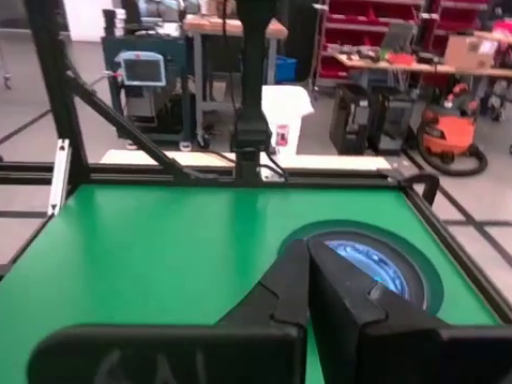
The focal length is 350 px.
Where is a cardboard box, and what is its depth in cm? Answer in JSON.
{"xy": [470, 52], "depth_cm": 277.8}
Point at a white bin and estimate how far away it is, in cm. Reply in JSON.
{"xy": [285, 114], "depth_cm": 236.0}
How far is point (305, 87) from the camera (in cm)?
435.5
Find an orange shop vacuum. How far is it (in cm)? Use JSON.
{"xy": [449, 143], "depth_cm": 289.0}
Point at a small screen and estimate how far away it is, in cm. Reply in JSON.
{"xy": [144, 71], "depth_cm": 247.4}
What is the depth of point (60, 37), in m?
0.598
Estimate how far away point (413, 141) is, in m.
3.189
